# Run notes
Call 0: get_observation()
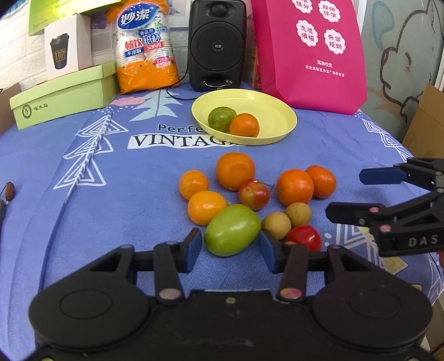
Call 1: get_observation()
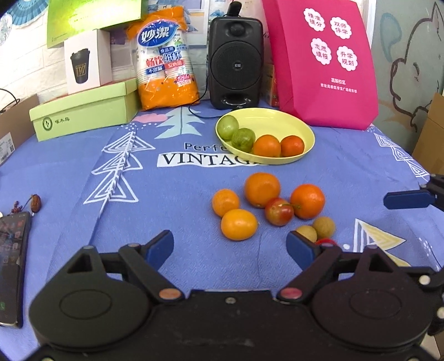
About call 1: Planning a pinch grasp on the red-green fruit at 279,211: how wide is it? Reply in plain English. I'd estimate 3.0 cm.
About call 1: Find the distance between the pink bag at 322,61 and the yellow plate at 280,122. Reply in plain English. Close to 19.7 cm.
